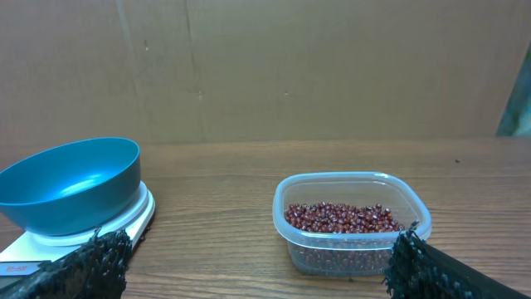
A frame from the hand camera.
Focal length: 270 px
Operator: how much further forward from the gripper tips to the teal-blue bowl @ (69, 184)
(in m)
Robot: roughly 0.267 m
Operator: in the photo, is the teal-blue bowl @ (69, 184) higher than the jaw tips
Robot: yes
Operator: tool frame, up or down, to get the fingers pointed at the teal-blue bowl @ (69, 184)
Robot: down
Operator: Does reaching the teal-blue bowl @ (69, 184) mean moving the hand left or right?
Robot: left
